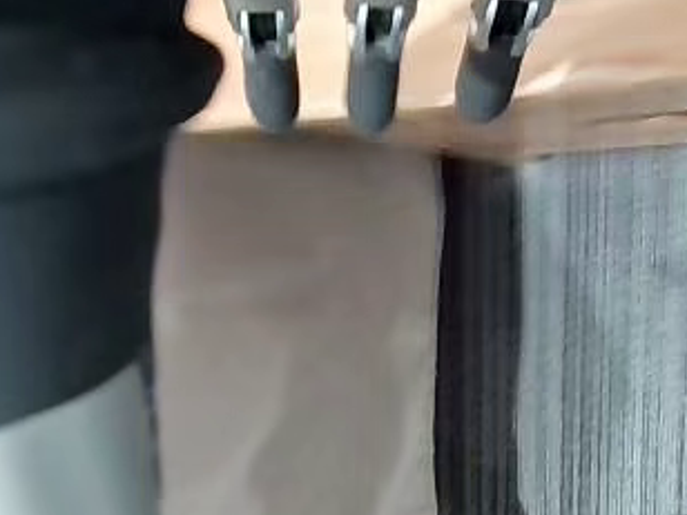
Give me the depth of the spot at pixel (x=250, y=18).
about 136mm
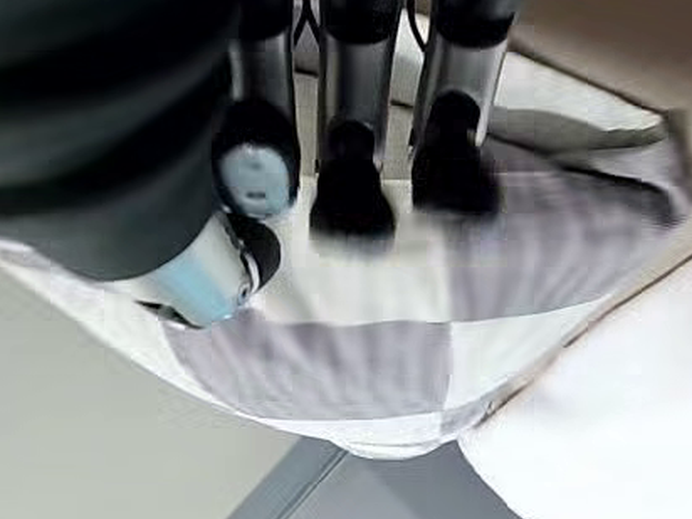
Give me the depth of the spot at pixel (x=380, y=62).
about 111mm
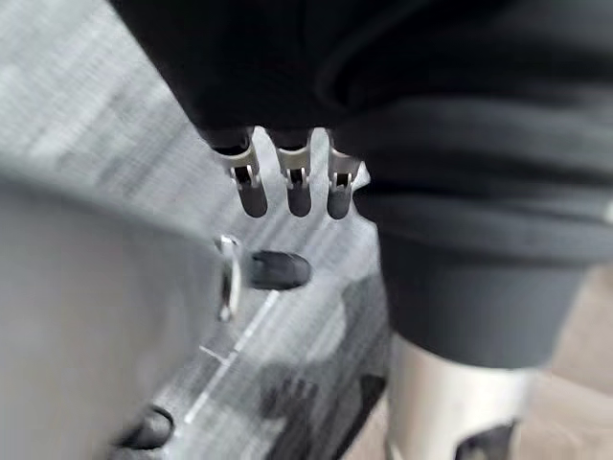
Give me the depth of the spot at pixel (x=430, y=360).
about 75mm
